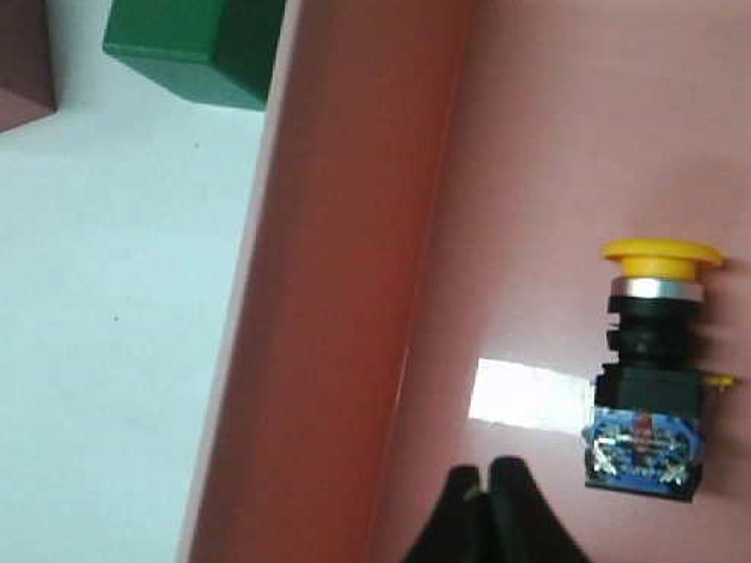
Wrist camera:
(1) Robot, is the green cube under 0.3 m from your finger tips? Write 1 for yes and 0 for no.
Solution: 1
